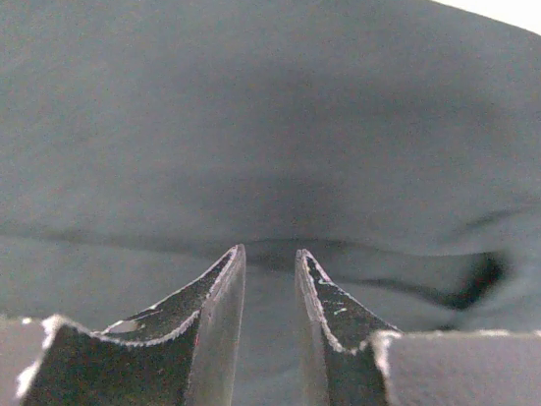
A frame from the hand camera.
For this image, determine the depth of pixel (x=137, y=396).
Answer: 2.1 in.
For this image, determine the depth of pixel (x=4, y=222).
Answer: 6.3 in.
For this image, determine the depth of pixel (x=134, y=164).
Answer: 6.4 in.
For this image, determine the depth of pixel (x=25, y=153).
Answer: 6.0 in.
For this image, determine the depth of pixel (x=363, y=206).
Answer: 7.7 in.
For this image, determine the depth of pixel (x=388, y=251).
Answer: 8.1 in.
